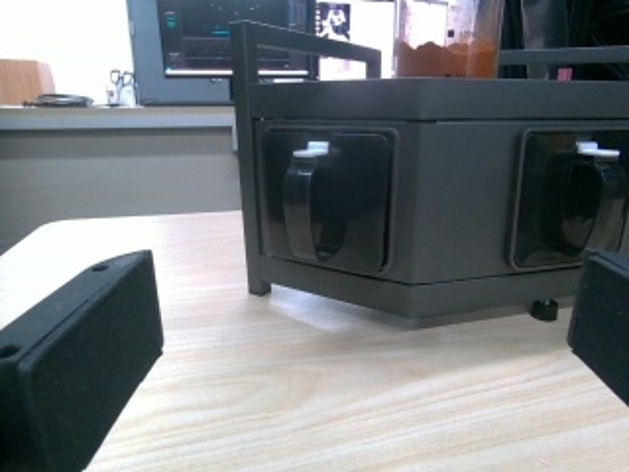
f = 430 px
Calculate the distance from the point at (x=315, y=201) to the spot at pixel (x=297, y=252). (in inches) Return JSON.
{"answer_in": 1.2}

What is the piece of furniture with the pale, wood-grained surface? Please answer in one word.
Table

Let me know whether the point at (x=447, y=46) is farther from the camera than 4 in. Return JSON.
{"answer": true}

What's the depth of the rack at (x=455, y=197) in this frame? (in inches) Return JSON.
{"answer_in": 8.8}

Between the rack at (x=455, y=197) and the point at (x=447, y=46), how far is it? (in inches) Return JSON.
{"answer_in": 3.4}

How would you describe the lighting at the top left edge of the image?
Very bright and overexposed.

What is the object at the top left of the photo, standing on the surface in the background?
It is a monitor with a dark screen.

